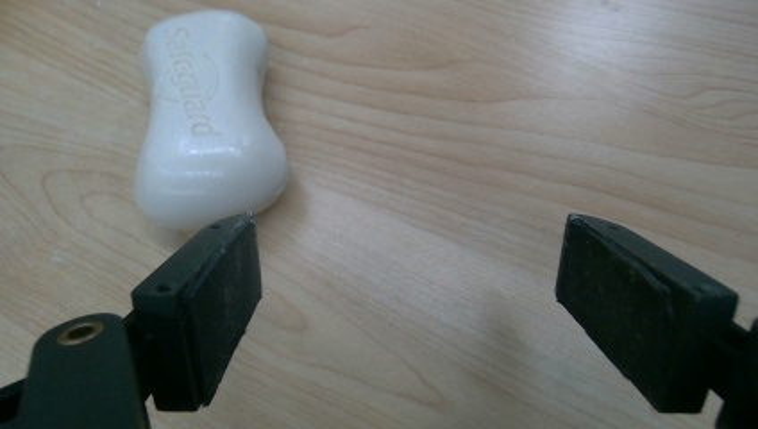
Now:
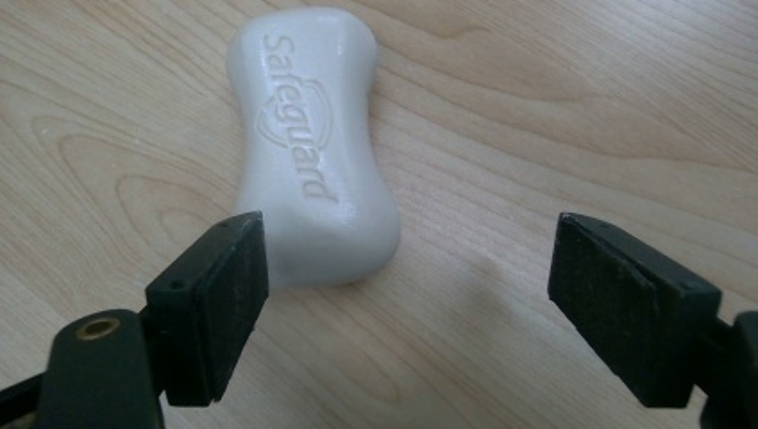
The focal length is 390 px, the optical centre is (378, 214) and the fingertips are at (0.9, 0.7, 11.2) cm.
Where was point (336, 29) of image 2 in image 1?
[224, 20]
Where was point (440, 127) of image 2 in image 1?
[332, 100]
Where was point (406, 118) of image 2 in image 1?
[302, 97]
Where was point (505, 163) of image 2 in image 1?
[390, 119]
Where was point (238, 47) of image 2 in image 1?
[144, 43]
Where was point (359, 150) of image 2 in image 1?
[244, 103]
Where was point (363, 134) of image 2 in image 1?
[251, 95]
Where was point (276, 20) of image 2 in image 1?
[174, 20]
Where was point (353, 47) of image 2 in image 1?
[239, 31]
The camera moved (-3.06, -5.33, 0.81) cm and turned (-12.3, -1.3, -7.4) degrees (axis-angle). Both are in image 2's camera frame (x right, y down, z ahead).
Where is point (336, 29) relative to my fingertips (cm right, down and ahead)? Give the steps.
Same point in image 1: (224, 20)
Lens distortion: small
With the camera's turn undone = (224, 20) rotated by (12.3, 1.3, 7.4) degrees = (247, -118)
Disparity in y = -118 − 29 = -147 px
Pixels from centre = -118 − 214 = -332 px
Depth = (focal length × move down − pixels from centre × move ahead) / disparity = (390 × (-5.33) − (-332) × 0.81) / (-147) = (-2078.7 − (-268.92)) / (-147) = -1809.78 / (-147) = 12.3 cm
Right of the camera = (x − centre x) × depth / focal length = (336 − 378) × 12.3 / 390 = -1.3 cm
Down from the camera = (y − centre y) × depth / focal length = (29 − 214) × 12.3 / 390 = -5.8 cm
From the fingertips = (right, down, depth) − fingertips = (-1.3, -5.8, 12.3) − (0.9, 0.7, 11.2) = (-2.2, -6.5, 1.1) cm
Between the fingers? no
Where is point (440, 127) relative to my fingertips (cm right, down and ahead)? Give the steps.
Same point in image 1: (332, 100)
Lens distortion: small
With the camera's turn undone = (332, 100) rotated by (12.3, 1.3, 7.4) degrees = (359, -3)
Disparity in y = -3 − 127 = -130 px
Pixels from centre = -3 − 214 = -217 px
Depth = (focal length × move down − pixels from centre × move ahead) / disparity = (390 × (-5.33) − (-217) × 0.81) / (-130) = (-2078.7 − (-175.77)) / (-130) = -1902.93 / (-130) = 14.6 cm
Right of the camera = (x − centre x) × depth / focal length = (440 − 378) × 14.6 / 390 = 2.3 cm
Down from the camera = (y − centre y) × depth / focal length = (127 − 214) × 14.6 / 390 = -3.3 cm
From the fingertips = (right, down, depth) − fingertips = (2.3, -3.3, 14.6) − (0.9, 0.7, 11.2) = (1.4, -4.0, 3.4) cm
Between the fingers? no
